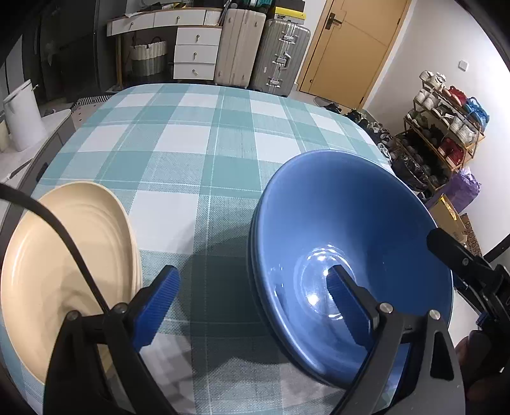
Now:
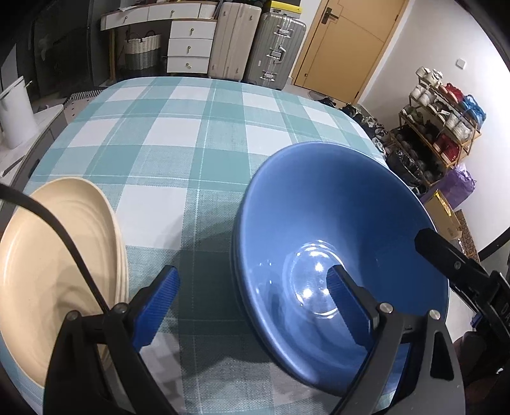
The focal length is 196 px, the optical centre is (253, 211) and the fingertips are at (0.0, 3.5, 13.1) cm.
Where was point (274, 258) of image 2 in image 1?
[286, 262]
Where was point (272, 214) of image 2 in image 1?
[285, 220]
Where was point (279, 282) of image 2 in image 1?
[290, 285]
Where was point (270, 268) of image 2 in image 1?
[281, 272]
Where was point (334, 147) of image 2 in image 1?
[342, 154]
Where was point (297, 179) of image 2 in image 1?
[308, 187]
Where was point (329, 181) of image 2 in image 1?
[338, 188]
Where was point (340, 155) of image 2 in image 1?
[349, 163]
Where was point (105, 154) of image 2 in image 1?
[116, 160]
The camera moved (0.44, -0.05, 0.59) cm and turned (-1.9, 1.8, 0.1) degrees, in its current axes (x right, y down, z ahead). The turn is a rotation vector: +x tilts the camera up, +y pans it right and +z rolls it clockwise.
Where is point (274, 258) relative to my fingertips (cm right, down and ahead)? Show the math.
Same point in image 1: (286, 262)
Lens distortion: small
Without the rotation = (286, 262) rotated by (1.9, -1.8, -0.1) degrees = (280, 255)
Shift in x = 280 − 274 = 6 px, too small to triangulate
Estimated depth ≈ 13.6 cm
Right of the camera = (x − centre x) × depth ÷ focal length = (274 − 253) × 13.6 ÷ 196 = 1.5 cm
Down from the camera = (y − centre y) × depth ÷ focal length = (258 − 211) × 13.6 ÷ 196 = 3.3 cm
Offset = (right, down, depth) − fingertips = (1.5, 3.3, 13.6) − (0.0, 3.5, 13.1) = (1.5, -0.2, 0.5) cm
Is that point where the fingertips would close? maybe
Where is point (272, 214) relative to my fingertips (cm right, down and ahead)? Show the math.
Same point in image 1: (285, 220)
Lens distortion: small
Without the rotation = (285, 220) rotated by (1.9, -1.8, -0.1) degrees = (279, 213)
Shift in x = 279 − 272 = 7 px, too small to triangulate
Estimated depth ≈ 12.3 cm
Right of the camera = (x − centre x) × depth ÷ focal length = (272 − 253) × 12.3 ÷ 196 = 1.2 cm
Down from the camera = (y − centre y) × depth ÷ focal length = (214 − 211) × 12.3 ÷ 196 = 0.2 cm
Offset = (right, down, depth) − fingertips = (1.2, 0.2, 12.3) − (0.0, 3.5, 13.1) = (1.2, -3.3, -0.8) cm
Is that point where the fingertips would close? no
